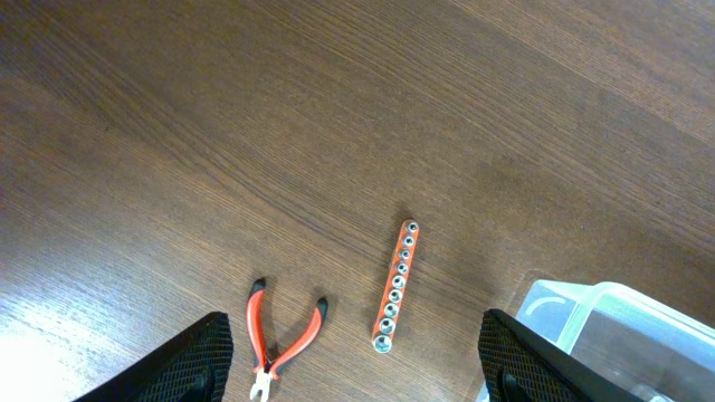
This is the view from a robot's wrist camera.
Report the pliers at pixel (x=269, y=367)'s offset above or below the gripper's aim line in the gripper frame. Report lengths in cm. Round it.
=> 21 centimetres down
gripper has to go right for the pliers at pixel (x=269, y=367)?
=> no
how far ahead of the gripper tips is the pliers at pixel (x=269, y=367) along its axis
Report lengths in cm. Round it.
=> 16 centimetres
